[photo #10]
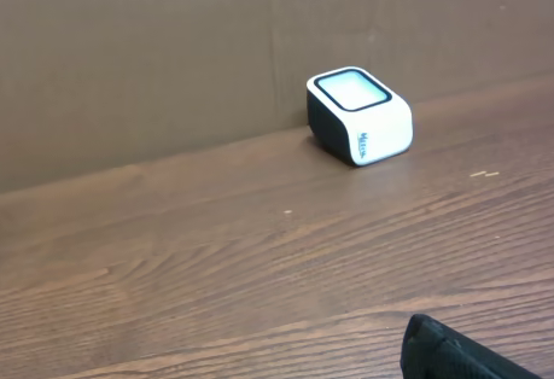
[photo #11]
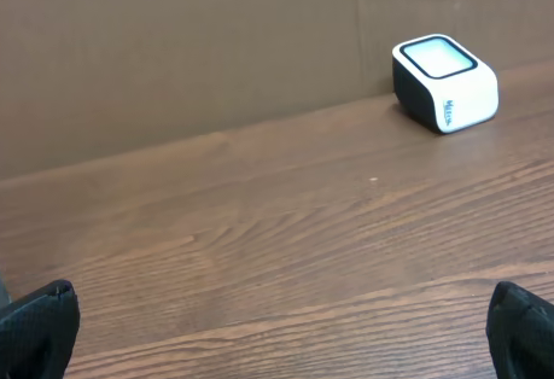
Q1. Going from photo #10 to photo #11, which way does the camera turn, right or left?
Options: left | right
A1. left

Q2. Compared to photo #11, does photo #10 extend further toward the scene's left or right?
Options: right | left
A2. right

